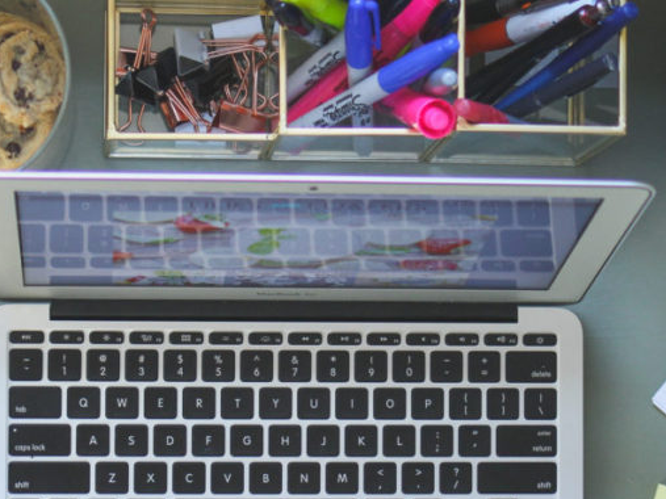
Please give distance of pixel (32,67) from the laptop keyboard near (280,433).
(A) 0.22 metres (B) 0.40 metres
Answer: A
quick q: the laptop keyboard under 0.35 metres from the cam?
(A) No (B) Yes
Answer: A
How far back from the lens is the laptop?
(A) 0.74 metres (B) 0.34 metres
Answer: A
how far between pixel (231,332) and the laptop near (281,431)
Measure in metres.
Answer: 0.05 metres
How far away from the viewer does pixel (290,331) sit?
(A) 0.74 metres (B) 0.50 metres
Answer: A
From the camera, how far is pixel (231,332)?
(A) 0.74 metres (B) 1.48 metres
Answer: A
